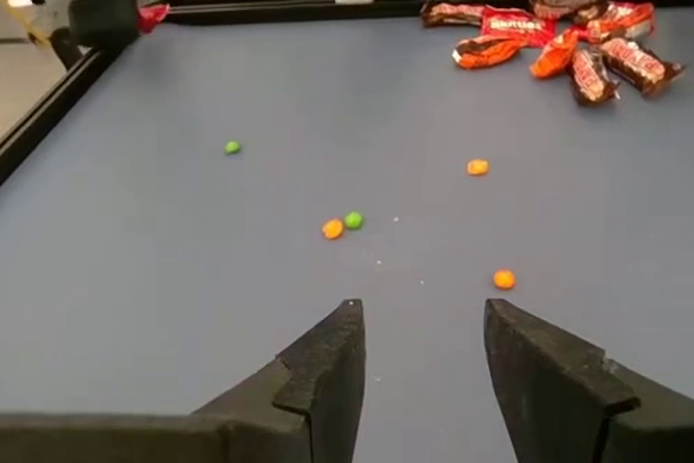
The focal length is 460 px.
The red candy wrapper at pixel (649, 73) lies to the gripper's right.
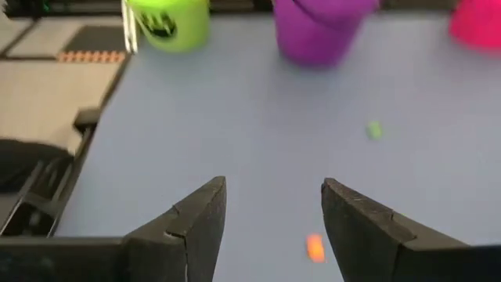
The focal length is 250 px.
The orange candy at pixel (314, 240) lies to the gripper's right.
